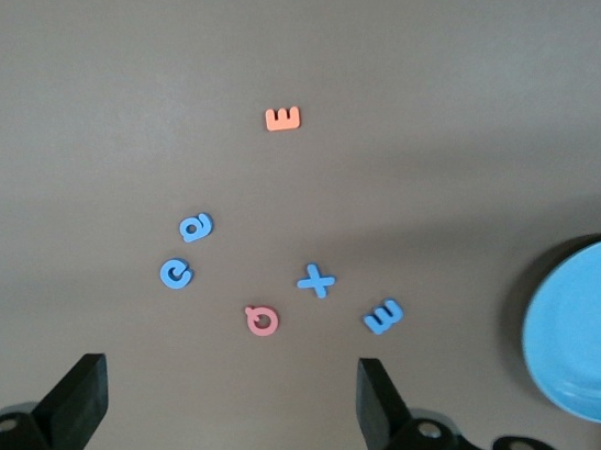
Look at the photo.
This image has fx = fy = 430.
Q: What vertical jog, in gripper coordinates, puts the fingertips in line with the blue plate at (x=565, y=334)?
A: 81 mm down
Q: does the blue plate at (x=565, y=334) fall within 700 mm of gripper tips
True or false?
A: true
